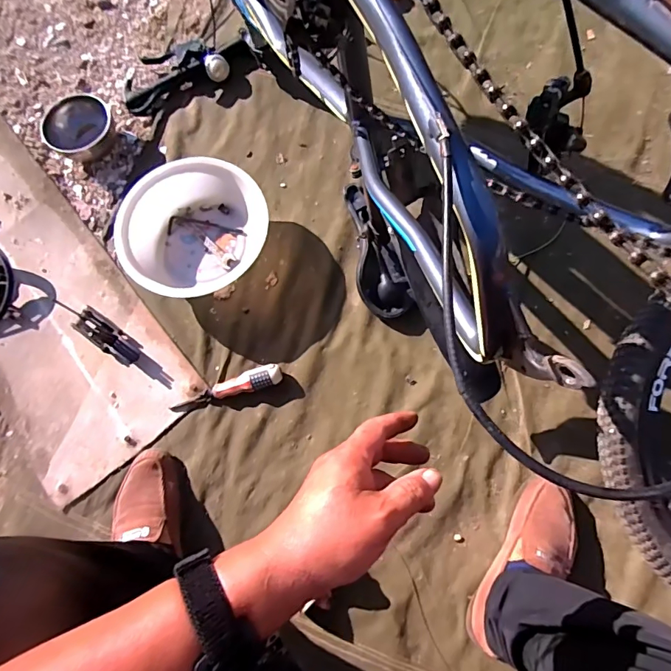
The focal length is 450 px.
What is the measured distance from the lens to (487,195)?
220mm

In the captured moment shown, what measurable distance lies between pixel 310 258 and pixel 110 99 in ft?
1.692

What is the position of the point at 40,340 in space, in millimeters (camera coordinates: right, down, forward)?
(-525, 9, 798)

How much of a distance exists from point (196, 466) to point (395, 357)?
1.217ft

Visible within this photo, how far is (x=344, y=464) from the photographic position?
30.8 cm

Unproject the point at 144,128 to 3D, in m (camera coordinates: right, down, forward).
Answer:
(-0.369, -0.401, 0.868)

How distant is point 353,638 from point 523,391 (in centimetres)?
45.7

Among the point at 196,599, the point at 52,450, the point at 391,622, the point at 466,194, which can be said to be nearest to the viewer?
the point at 466,194

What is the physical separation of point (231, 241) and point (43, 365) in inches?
15.73

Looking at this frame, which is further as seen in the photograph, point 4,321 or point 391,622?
point 4,321

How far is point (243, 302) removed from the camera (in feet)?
2.585

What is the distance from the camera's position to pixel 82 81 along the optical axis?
0.884 m

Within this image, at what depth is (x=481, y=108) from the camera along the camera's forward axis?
83.5 centimetres

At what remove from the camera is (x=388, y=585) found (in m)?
0.674

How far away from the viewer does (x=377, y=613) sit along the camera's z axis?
662 mm

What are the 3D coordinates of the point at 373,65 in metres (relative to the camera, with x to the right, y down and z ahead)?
(0.073, -0.518, 0.859)

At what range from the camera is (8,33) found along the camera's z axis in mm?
885

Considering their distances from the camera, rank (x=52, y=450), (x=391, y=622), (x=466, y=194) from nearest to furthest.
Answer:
(x=466, y=194), (x=391, y=622), (x=52, y=450)

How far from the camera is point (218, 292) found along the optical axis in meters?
0.784

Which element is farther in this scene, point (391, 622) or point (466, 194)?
point (391, 622)

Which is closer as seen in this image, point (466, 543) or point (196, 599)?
point (196, 599)

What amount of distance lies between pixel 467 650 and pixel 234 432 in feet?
1.558

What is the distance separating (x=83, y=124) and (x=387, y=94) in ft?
1.868
